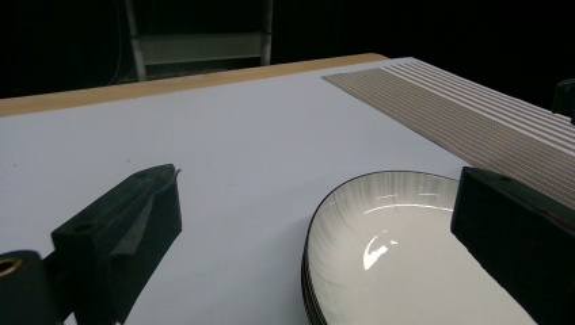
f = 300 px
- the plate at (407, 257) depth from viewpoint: 8.6 in.
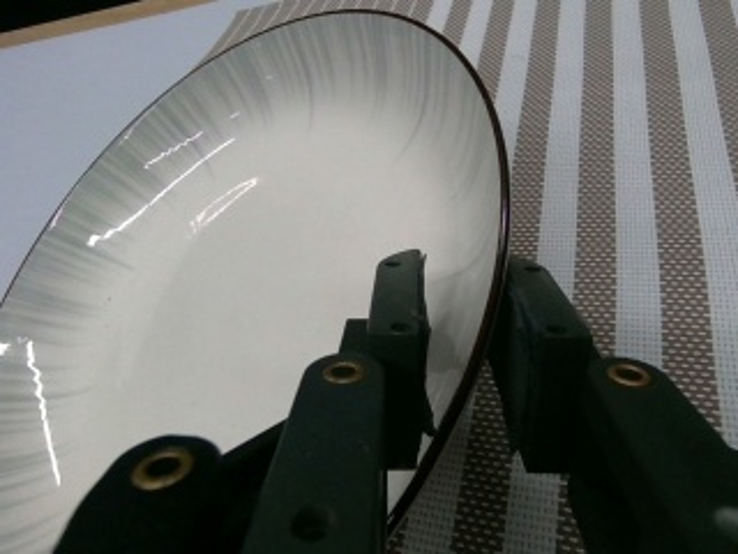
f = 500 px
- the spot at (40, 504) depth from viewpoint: 5.4 in.
